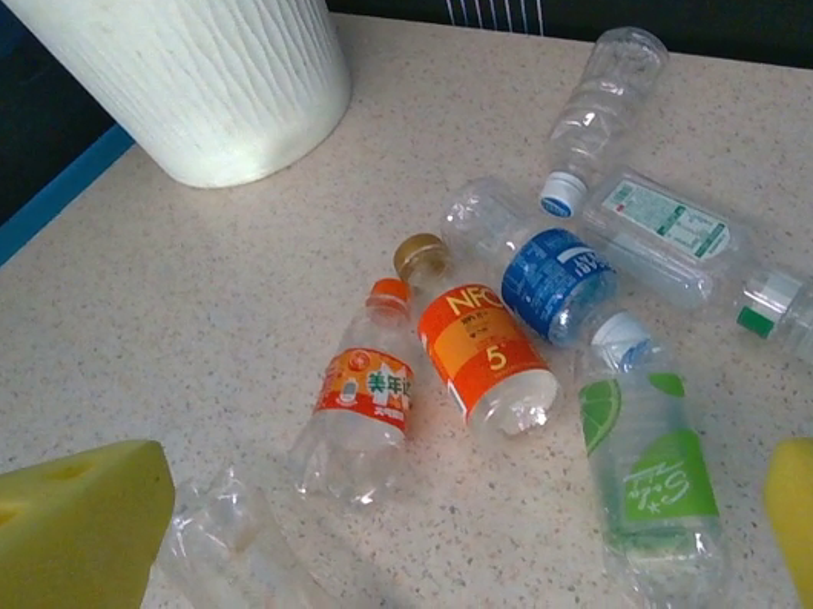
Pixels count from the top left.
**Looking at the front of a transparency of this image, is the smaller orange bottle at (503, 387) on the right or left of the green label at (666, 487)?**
left

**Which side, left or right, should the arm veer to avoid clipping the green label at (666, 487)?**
left

